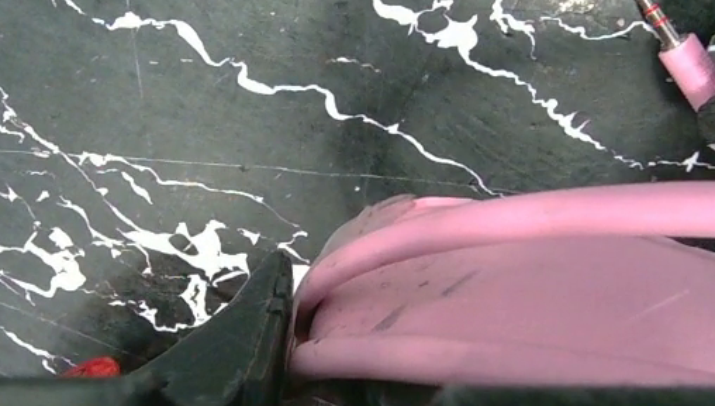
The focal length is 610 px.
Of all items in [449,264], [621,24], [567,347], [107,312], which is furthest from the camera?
[107,312]

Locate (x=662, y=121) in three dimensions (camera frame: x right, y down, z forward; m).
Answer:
(0.076, -0.020, 0.156)

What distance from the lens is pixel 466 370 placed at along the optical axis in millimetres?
78

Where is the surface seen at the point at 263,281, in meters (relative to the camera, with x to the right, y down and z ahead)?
(-0.019, 0.016, 0.122)

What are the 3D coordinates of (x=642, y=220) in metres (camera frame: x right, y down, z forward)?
(0.043, 0.003, 0.094)

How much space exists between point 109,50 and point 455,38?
0.091m

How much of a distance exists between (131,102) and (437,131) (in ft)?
0.276

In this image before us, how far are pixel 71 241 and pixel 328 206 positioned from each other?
8.6 centimetres

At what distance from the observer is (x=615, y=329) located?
3.38 inches

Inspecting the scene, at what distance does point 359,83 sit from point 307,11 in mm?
22

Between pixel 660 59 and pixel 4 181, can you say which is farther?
pixel 4 181

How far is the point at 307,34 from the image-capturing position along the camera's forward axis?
15.2 centimetres

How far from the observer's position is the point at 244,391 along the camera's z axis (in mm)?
69

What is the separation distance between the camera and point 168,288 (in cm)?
19.6

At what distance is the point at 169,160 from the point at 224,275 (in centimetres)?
4.2

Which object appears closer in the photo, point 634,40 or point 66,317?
point 634,40

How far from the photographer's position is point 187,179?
0.176 metres

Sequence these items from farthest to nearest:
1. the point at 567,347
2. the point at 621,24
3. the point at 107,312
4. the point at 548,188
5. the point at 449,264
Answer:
the point at 107,312 > the point at 548,188 > the point at 621,24 > the point at 449,264 > the point at 567,347

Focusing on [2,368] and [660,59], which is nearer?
[660,59]

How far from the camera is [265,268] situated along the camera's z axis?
0.131m

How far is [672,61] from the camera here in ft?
0.469

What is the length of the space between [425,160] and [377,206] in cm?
1.9

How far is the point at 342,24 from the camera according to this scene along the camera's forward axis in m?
0.150
